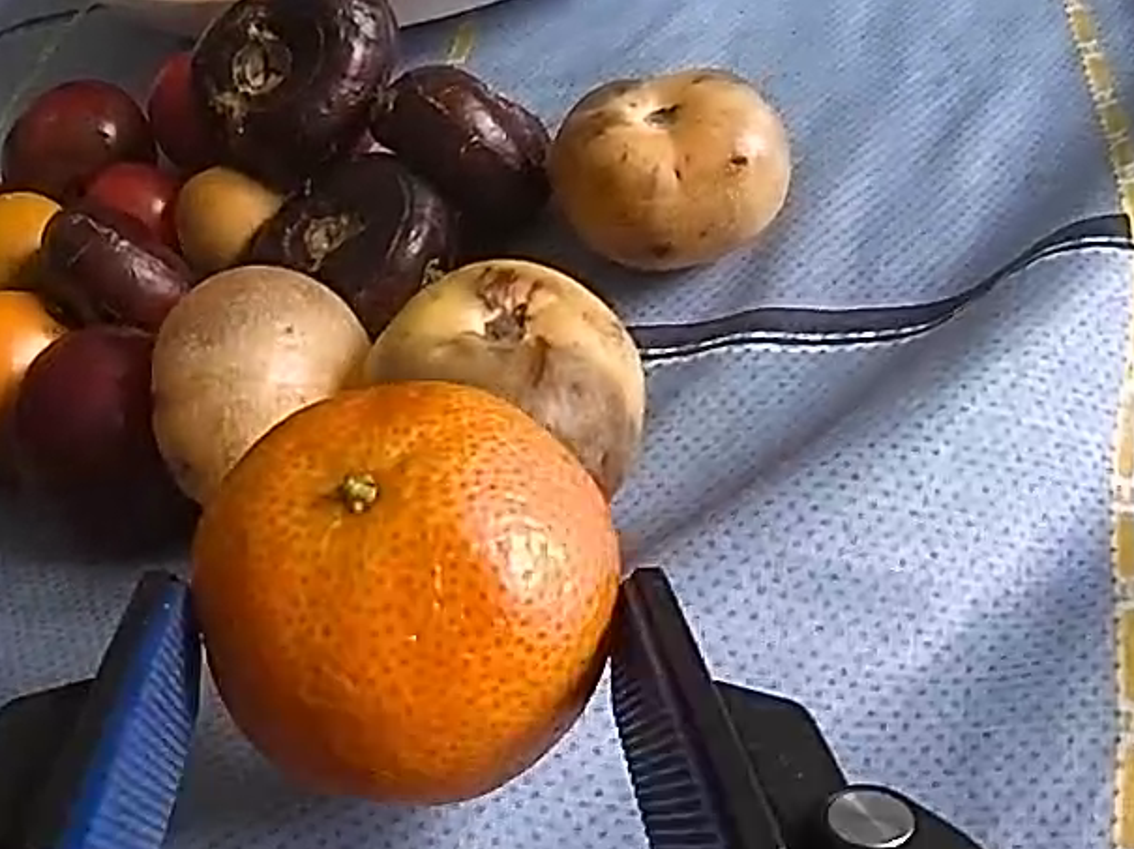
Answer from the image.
1. Right or left? Which way must the apple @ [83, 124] be moved for it to appear horizontally centred in the photo?
Right
2. Would a robot that picked up the apple and carried it to the orange-brown fruit @ [405, 565] need to move it farther from the camera or closer to the camera?
Closer
3. If you use the orange-brown fruit @ [405, 565] as a reference, is the apple on the left or the right in the photo?
Left
4. What vertical direction in the picture is the apple from the orange-brown fruit @ [405, 565], up or down?
Up
